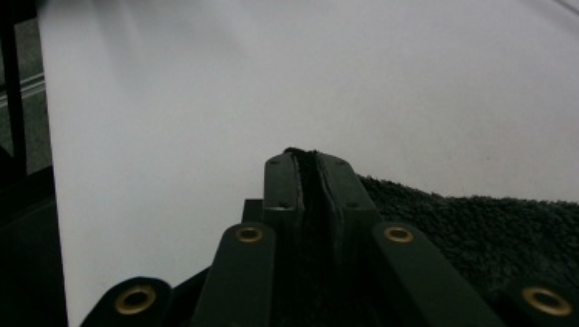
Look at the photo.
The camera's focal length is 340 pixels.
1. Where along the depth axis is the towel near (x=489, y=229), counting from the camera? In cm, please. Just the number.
10
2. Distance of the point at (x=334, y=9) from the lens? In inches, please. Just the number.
8
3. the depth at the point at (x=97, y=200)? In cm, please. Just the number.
15
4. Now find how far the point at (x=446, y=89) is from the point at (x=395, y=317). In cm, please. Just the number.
14
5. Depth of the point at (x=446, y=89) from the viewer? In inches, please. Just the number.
7
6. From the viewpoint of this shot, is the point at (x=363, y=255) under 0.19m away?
Yes.
